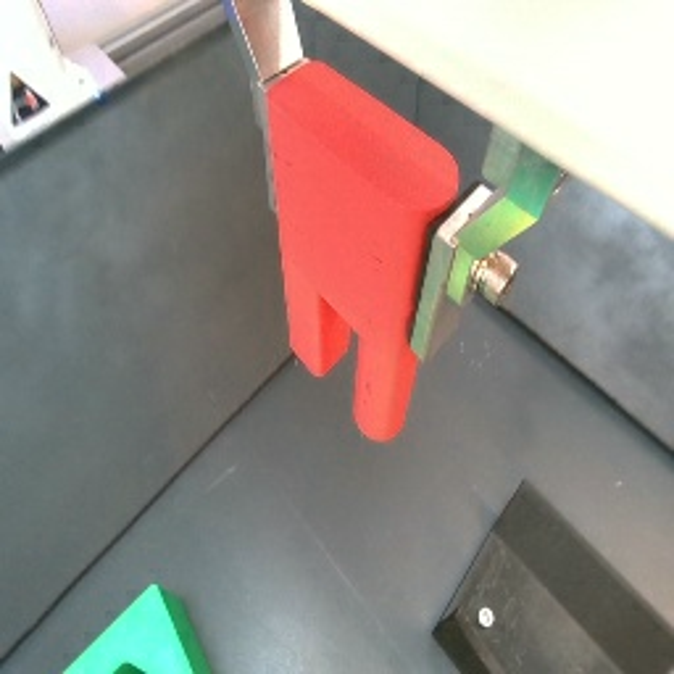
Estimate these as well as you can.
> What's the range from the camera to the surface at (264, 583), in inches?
I'd estimate 12.5 inches.
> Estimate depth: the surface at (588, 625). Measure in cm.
The surface at (588, 625) sits about 29.0 centimeters away.
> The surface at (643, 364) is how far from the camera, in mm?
That's 353 millimeters.
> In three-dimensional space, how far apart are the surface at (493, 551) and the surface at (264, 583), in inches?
It comes to 7.0 inches.
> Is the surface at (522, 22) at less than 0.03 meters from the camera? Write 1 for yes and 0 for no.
0
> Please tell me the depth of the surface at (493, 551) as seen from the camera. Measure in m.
Roughly 0.316 meters from the viewpoint.
